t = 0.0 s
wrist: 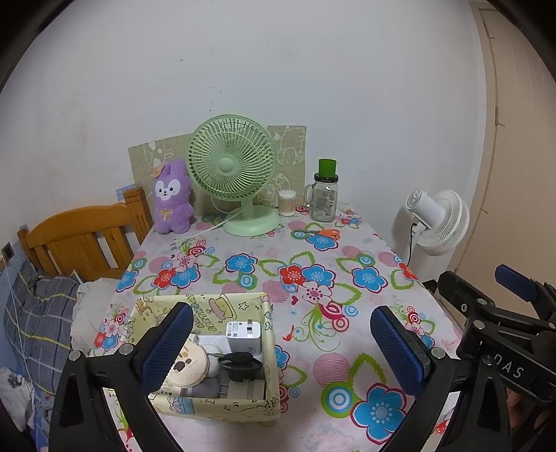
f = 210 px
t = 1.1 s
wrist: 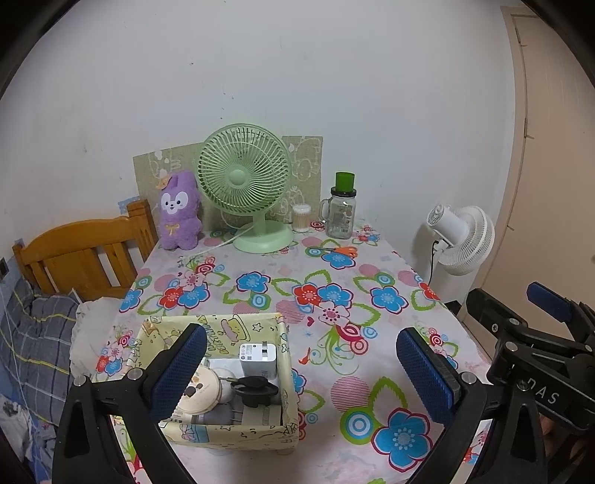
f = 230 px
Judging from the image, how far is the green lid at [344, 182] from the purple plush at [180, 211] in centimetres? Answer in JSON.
{"value_cm": 45.0}
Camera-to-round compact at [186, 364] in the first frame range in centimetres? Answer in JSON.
{"value_cm": 23.4}
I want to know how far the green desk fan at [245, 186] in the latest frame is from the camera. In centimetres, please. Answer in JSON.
{"value_cm": 44.6}
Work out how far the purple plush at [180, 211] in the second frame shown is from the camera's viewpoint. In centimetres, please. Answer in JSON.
{"value_cm": 55.1}
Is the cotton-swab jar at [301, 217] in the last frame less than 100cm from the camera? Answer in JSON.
{"value": true}
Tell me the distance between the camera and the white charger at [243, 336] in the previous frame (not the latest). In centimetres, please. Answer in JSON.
{"value_cm": 25.6}
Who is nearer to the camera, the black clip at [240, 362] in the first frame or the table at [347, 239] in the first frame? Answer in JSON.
{"value": "black clip"}
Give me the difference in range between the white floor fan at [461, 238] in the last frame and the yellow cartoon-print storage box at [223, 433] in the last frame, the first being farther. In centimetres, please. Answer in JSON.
{"value_cm": 53.1}
